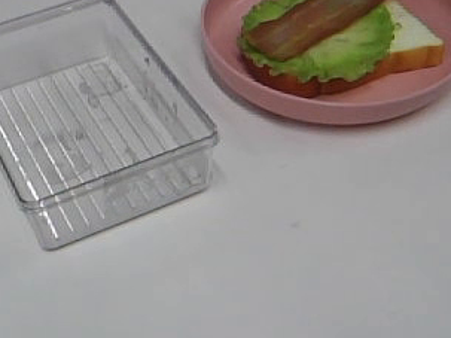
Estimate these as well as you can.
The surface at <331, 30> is 3.2 cm above the table.
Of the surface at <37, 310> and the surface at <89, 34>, the surface at <89, 34> is higher.
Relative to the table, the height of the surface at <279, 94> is 2.8 cm.
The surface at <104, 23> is 3.2 cm above the table.
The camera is 35.7 cm above the table.
